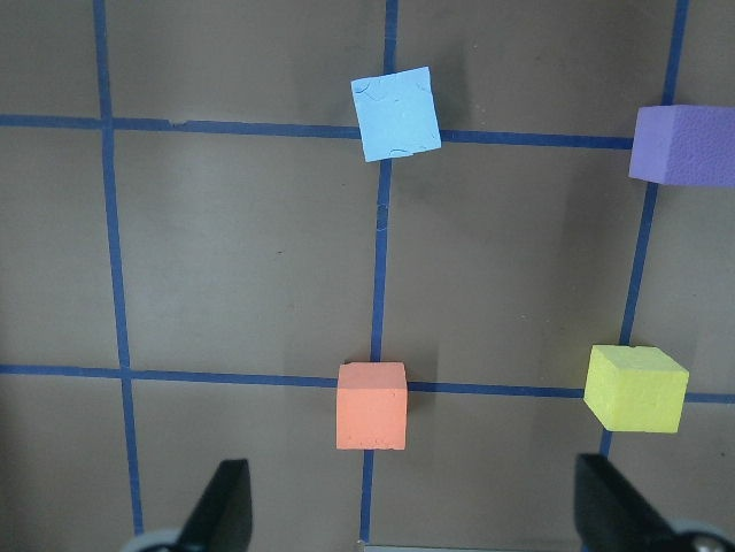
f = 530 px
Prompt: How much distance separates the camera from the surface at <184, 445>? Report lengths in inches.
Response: 21.5 inches

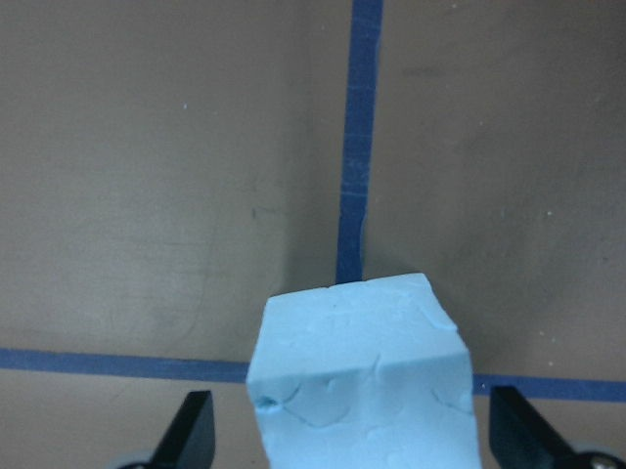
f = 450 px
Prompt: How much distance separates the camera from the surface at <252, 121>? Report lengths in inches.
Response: 6.3 inches

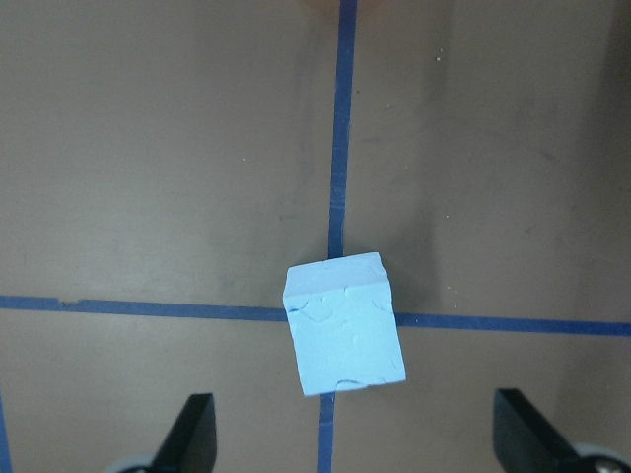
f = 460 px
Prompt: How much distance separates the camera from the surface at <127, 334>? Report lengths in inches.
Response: 12.7 inches

